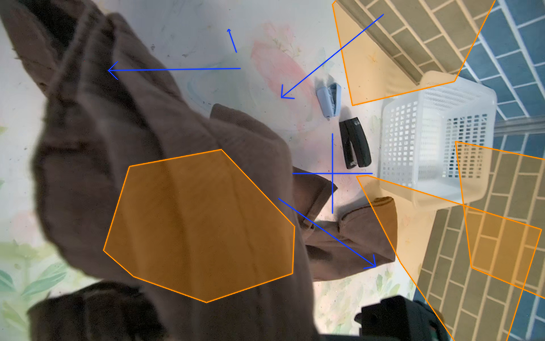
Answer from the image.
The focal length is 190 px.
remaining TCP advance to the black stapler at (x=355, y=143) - 0.341 metres
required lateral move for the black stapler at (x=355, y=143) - Right
